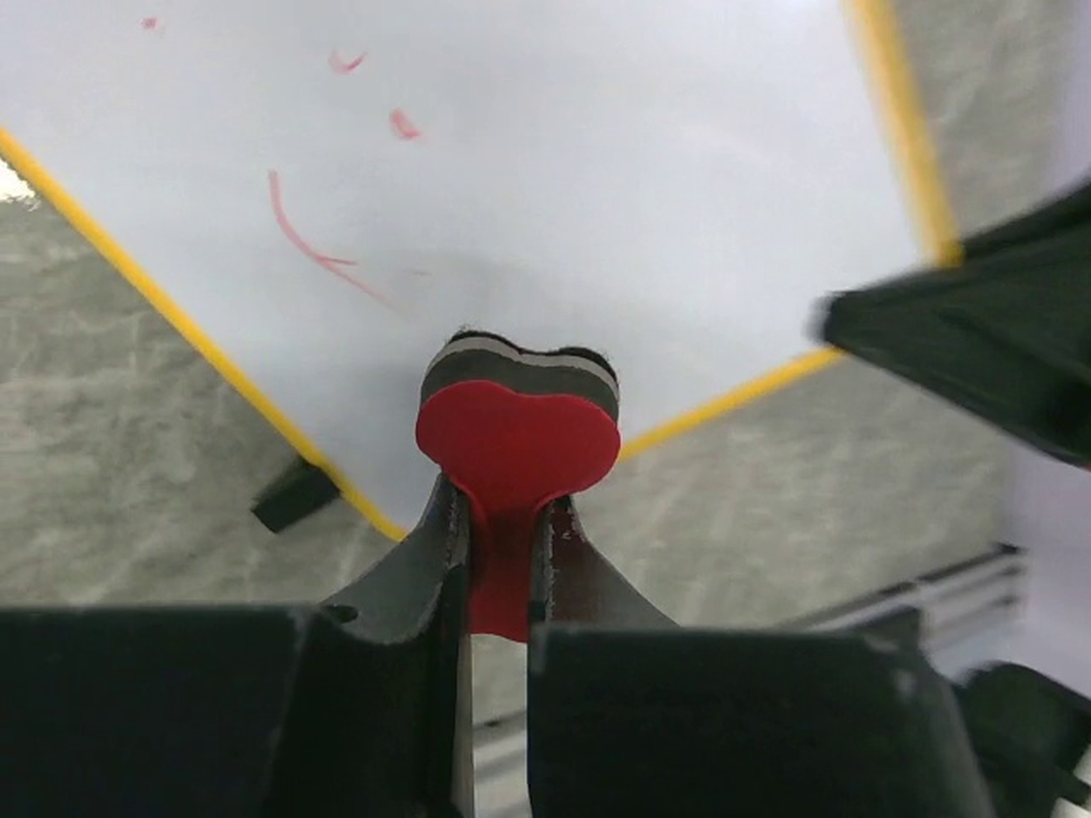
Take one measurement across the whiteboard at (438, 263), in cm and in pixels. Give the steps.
True span ≈ 24.5 cm
Edges: (120, 263), (914, 263)
Span in the image = 914 - 120 = 794 px
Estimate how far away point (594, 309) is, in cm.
20.7
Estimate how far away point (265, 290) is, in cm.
20.5
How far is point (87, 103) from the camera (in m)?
0.180
